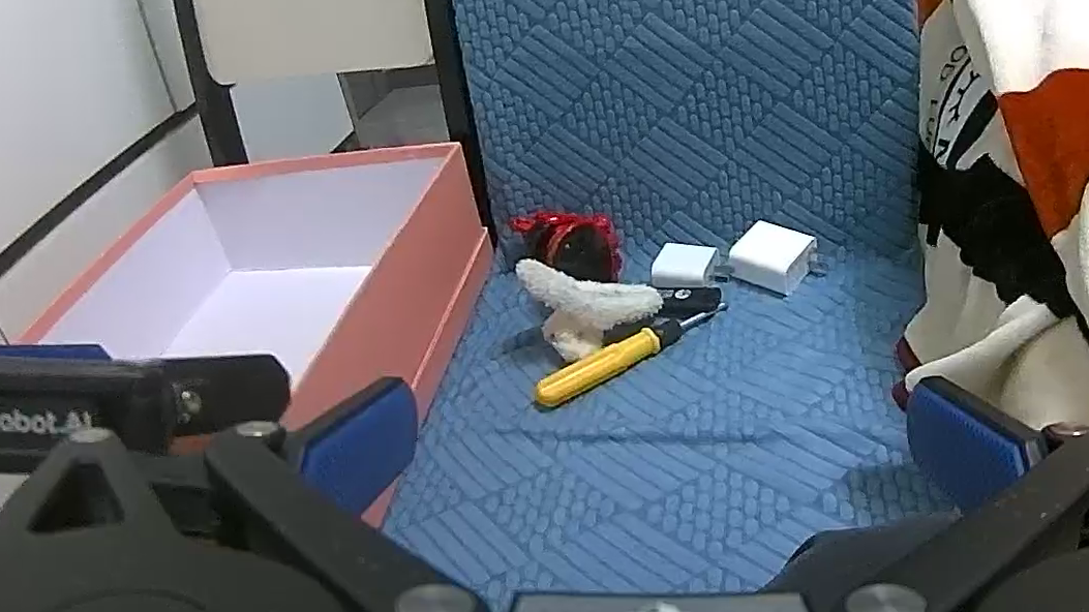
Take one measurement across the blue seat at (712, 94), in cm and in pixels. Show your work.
Physical span ≈ 35.0 cm
Opposite edges: (472, 105), (916, 85)
Span in pixels = √((916 - 472)² + (105 - 85)²) = 444 px
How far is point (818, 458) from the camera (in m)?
0.432
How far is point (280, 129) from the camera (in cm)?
102.2
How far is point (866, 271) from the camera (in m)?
0.578
